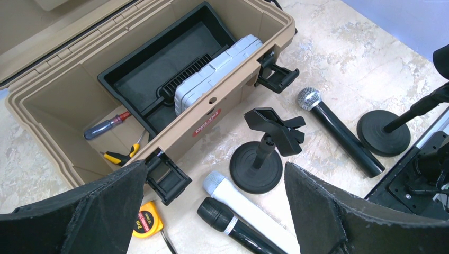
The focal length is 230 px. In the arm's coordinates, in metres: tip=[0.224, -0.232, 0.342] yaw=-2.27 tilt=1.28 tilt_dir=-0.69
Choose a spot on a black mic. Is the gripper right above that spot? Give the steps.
Black mic: pixel (311, 102)
Spot straight below the gripper: (225, 209)
Error right in the image ≈ 0.185 m
Error up in the image ≈ 0.221 m
Image right, in the arm's axes = (cos(yaw), sin(yaw)) = (cos(-2.27), sin(-2.27)) = (-0.644, -0.765)
Image up, in the arm's axes = (-sin(yaw), cos(yaw)) = (0.765, -0.644)
Move = error right · image right + error up · image up = 0.185 · (-0.644, -0.765) + 0.221 · (0.765, -0.644) = (0.050, -0.284) m
New position = tip + move = (0.224, -0.232) + (0.050, -0.284) = (0.274, -0.516) m
Distance to move = √(0.050² + (-0.284)²) = 0.288 m
Lined up (within 0.02 m)? 0.288 ≥ 0.02, so no
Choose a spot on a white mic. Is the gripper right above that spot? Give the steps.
White mic: pixel (222, 190)
Spot straight below the gripper: (225, 209)
Error right in the image ≈ -0.007 m
Error up in the image ≈ 0.033 m
Image right, in the arm's axes = (cos(yaw), sin(yaw)) = (cos(-2.27), sin(-2.27)) = (-0.644, -0.765)
Image up, in the arm's axes = (-sin(yaw), cos(yaw)) = (0.765, -0.644)
Move = error right · image right + error up · image up = -0.007 · (-0.644, -0.765) + 0.033 · (0.765, -0.644) = (0.030, -0.016) m
New position = tip + move = (0.224, -0.232) + (0.030, -0.016) = (0.254, -0.248) m
Distance to move = √(0.030² + (-0.016)²) = 0.034 m
Lined up (within 0.02 m)? 0.034 ≥ 0.02, so no
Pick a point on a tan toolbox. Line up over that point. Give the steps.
Tan toolbox: pixel (83, 34)
Spot straight below the gripper: (225, 209)
Error right in the image ≈ -0.244 m
Error up in the image ≈ 0.269 m
Image right, in the arm's axes = (cos(yaw), sin(yaw)) = (cos(-2.27), sin(-2.27)) = (-0.644, -0.765)
Image up, in the arm's axes = (-sin(yaw), cos(yaw)) = (0.765, -0.644)
Move = error right · image right + error up · image up = -0.244 · (-0.644, -0.765) + 0.269 · (0.765, -0.644) = (0.363, 0.013) m
New position = tip + move = (0.224, -0.232) + (0.363, 0.013) = (0.587, -0.219) m
Distance to move = √(0.363² + 0.013²) = 0.363 m
Lined up before the move (within 0.02 m)? 0.363 ≥ 0.02, so no
